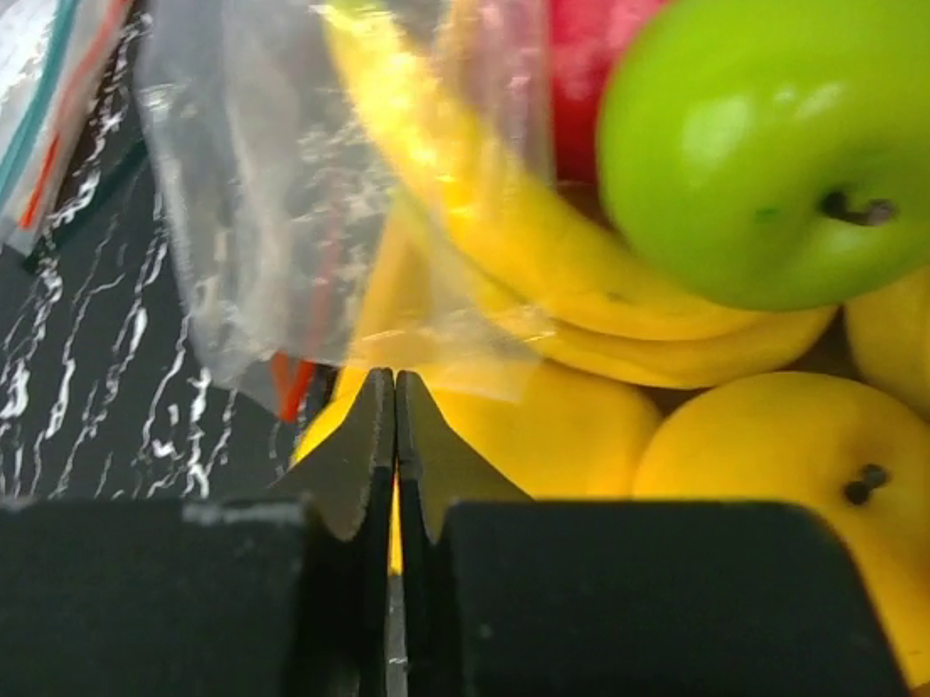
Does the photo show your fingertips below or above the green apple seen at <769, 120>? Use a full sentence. The fingertips appear below the green apple seen at <769, 120> in the photo.
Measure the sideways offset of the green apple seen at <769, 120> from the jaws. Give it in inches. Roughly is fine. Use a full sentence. The side-to-side move that centers the gripper on the green apple seen at <769, 120> is 3in to the right.
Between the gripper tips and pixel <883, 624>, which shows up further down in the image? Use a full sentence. In the image, pixel <883, 624> appears further down.
